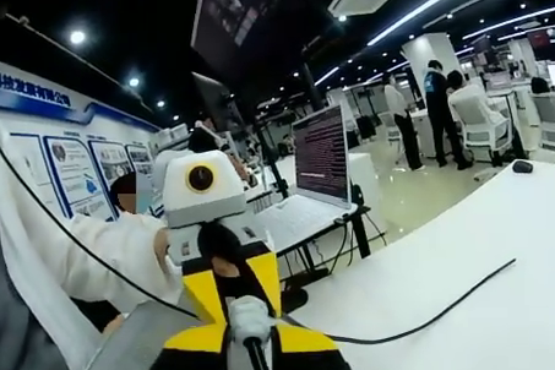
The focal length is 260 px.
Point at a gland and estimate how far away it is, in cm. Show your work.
Location: (248, 319)
Opposite edges: (230, 321), (275, 321)
Size in pixels = 275 - 230 = 45 px
Real size ≈ 2.2 cm
Distance = focal length · real size / size in pixels = 260 · 2.2 / 45 = 12.7 cm
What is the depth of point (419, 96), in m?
4.646
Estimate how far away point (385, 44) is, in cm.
451.6
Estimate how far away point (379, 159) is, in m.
4.718
